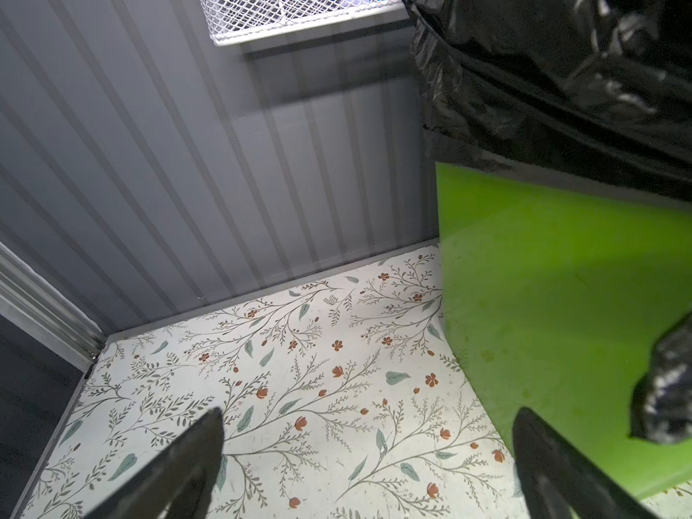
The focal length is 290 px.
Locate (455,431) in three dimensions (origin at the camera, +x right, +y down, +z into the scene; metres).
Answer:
(0.125, 0.181, 0.321)

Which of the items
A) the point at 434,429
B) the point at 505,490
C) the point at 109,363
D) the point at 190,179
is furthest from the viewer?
the point at 109,363

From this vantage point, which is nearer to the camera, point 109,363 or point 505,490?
point 505,490

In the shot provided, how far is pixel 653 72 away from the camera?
0.071 metres

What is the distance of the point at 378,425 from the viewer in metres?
0.344

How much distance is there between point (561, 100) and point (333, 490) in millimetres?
362

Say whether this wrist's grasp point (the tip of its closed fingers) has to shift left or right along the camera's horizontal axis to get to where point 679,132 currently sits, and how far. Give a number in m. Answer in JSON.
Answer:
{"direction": "right", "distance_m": 0.082}

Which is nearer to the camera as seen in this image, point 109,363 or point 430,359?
point 430,359

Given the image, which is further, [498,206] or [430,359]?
[430,359]

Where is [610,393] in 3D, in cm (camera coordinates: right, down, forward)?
(13.3, 6.3, 13.7)

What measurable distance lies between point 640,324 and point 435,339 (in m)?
0.309

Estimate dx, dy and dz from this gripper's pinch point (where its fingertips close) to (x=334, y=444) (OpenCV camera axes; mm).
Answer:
(-18, 150, 246)

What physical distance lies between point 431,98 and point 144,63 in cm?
35.5

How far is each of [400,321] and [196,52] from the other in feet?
1.382

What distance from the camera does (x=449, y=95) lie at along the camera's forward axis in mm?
184

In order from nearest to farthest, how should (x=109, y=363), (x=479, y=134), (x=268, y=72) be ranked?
(x=479, y=134) < (x=268, y=72) < (x=109, y=363)

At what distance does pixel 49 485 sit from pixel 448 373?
1.664ft

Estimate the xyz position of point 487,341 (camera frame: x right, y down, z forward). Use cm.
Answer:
(13.2, 7.1, 26.2)

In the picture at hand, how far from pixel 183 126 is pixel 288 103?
0.142 m

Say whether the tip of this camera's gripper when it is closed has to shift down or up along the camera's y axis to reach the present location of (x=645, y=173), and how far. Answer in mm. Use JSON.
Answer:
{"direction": "up", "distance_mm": 76}

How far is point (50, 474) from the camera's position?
392 mm

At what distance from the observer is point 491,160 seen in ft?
0.490

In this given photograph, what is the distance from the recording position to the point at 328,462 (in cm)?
32.9

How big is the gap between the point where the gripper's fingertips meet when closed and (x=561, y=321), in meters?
0.132

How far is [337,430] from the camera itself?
351 millimetres

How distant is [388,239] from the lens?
0.581m

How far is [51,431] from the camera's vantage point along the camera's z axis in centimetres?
48.9
